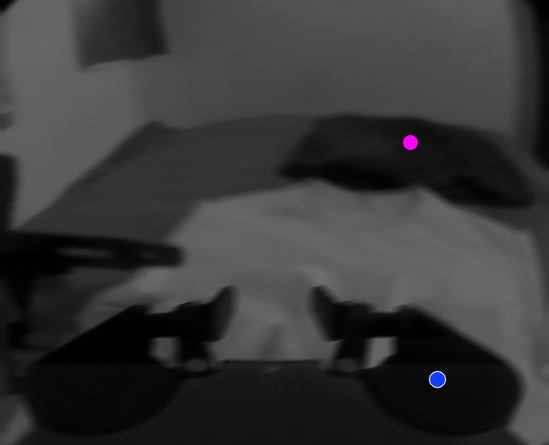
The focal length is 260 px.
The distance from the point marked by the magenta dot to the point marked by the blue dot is 18.6 inches.
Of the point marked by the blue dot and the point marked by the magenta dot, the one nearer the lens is the point marked by the blue dot.
